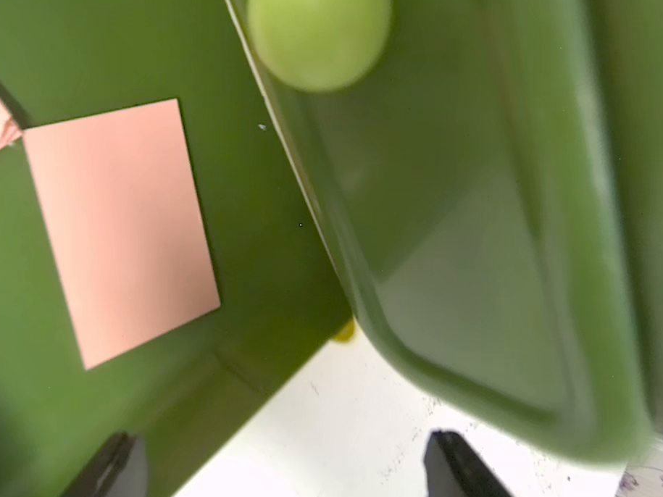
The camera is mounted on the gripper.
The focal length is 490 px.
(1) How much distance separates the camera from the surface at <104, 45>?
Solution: That's 0.150 m.
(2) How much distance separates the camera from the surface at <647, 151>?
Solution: That's 0.069 m.
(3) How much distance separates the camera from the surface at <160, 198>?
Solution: That's 0.173 m.
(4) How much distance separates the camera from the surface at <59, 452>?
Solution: That's 0.166 m.
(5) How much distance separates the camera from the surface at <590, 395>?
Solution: That's 0.097 m.
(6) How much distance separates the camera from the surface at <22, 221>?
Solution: That's 0.144 m.
